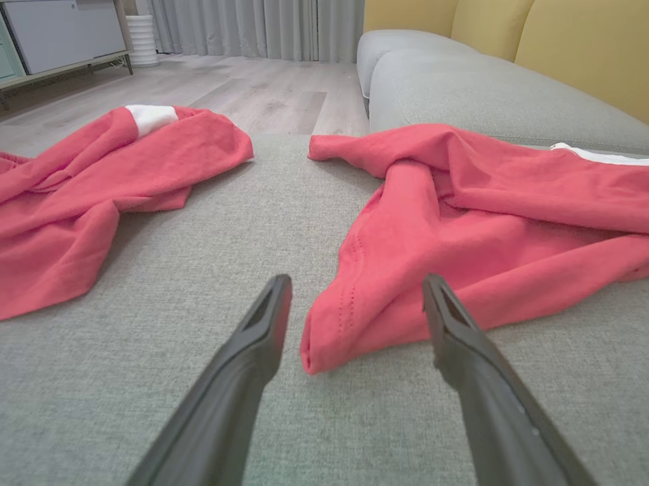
Answer this for the image: the point at [169, 61] closer to the camera than the point at [591, 404]? Answer yes or no. Answer: No.
Compute the depth of the point at [46, 227] in camera coordinates. [cm] Number only. Answer: 19.2
quick q: the point at [113, 50] farther from cam than the point at [469, 246]? Answer yes or no. Answer: Yes.
Does the point at [322, 274] appear closer to the camera than the point at [465, 103] in this picture? Answer yes or no. Answer: Yes.
What is the distance between the point at [322, 274] and the point at [465, 103], measured point to point? [cm] Number only. Answer: 59.3
